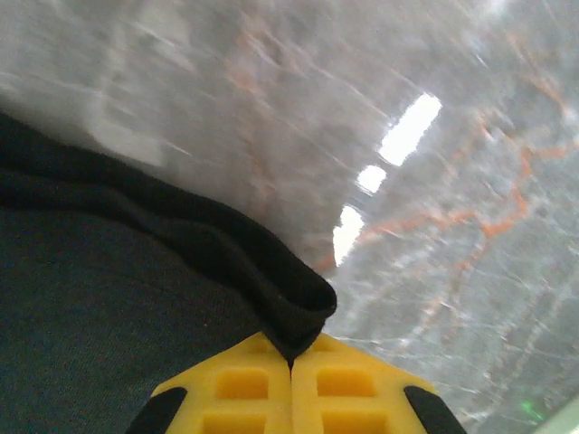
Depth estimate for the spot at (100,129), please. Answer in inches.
3.1

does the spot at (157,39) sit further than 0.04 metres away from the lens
Yes.

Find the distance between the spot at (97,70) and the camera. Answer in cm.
7.4

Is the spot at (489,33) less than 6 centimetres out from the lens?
No.

